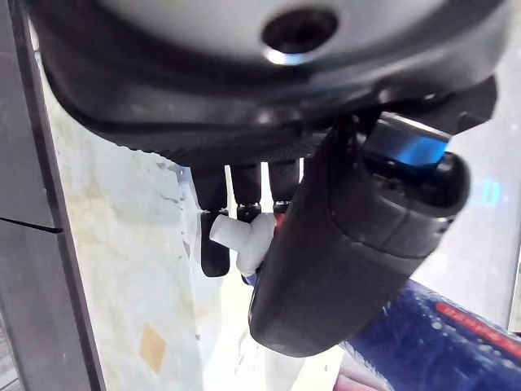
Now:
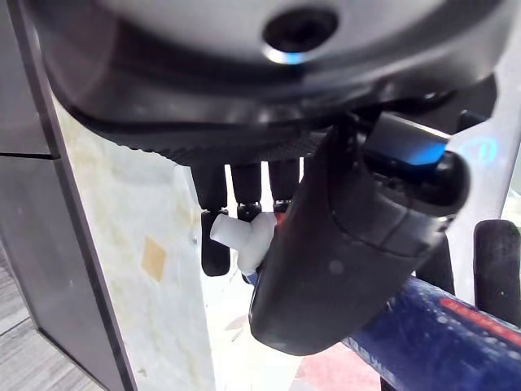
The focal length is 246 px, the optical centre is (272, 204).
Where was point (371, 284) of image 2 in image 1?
on the gripper
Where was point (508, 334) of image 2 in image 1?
on the gripper
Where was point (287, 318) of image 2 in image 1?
on the gripper
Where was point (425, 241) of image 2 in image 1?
on the gripper
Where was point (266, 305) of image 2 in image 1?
on the gripper
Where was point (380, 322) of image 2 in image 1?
on the gripper
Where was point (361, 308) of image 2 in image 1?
on the gripper
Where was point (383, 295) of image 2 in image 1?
on the gripper
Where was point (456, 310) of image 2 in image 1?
on the gripper
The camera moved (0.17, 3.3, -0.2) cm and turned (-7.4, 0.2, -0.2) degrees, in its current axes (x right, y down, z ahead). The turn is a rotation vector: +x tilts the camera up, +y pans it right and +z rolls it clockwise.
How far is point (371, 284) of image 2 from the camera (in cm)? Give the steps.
Same point in image 1: it moves with the camera, so can't triangulate
Depth by eye: about 6.3 cm
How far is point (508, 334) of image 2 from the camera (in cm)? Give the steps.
Same point in image 1: it moves with the camera, so can't triangulate
Depth by eye: about 6.4 cm
